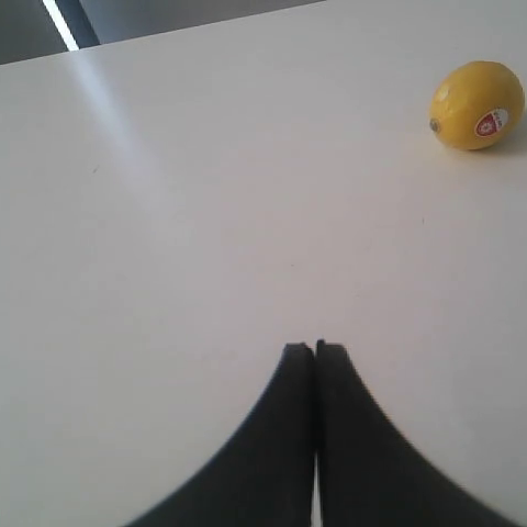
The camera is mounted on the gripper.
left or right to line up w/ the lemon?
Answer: Right.
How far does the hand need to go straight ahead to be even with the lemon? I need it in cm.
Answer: Roughly 25.1 centimeters.
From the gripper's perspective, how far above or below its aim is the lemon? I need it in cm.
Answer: Up 3.2 centimeters.
